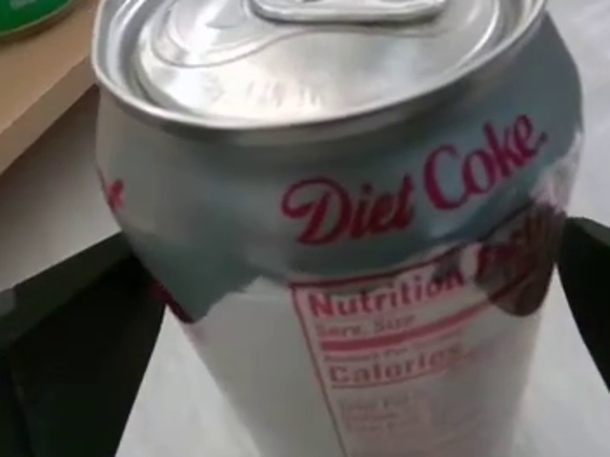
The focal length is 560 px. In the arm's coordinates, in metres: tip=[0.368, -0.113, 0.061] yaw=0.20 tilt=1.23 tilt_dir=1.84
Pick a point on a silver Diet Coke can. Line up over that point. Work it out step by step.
Silver Diet Coke can: at (336, 174)
Where the gripper would land: (370, 252)
Gap right in the image ≈ 0.001 m
Gap up in the image ≈ -0.026 m (measured in the arm's xy plane; from this camera angle, the point appears above the landing spot)
Image right, in the arm's axes = (cos(yaw), sin(yaw)) = (cos(0.20), sin(0.20)) = (0.980, 0.199)
Image up, in the arm's axes = (-sin(yaw), cos(yaw)) = (-0.199, 0.980)
Move = gap right * image right + gap up * image up = 0.001 * (0.980, 0.199) + (-0.026) * (-0.199, 0.980) = (0.006, -0.025) m
New position = tip + move = (0.368, -0.113) + (0.006, -0.025) = (0.374, -0.138) m
Distance to move = sqrt(0.006^2 + (-0.025)^2) = 0.026 m
Lined up to begin with (within 0.02 m)? 0.026 >= 0.02, so no
